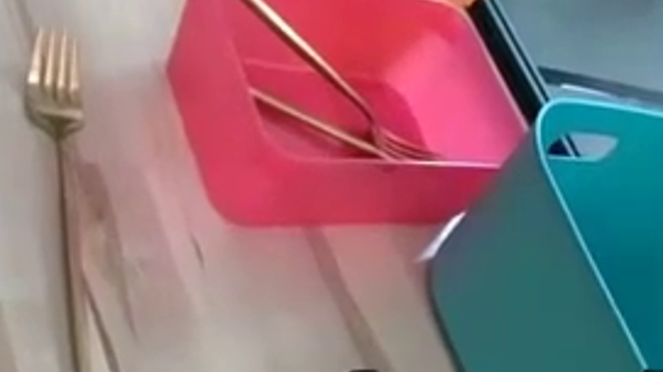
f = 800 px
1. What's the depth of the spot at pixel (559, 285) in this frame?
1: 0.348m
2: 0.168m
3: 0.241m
1
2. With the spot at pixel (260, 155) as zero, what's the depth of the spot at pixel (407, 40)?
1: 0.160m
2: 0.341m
1
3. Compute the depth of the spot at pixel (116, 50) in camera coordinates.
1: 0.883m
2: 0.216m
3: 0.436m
3
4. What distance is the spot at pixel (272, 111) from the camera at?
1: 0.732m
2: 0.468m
2
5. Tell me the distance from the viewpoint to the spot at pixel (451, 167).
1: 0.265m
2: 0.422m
2
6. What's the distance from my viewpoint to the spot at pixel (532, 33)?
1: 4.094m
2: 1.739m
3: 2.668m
3
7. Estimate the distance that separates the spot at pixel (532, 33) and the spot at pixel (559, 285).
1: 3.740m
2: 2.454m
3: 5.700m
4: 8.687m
2
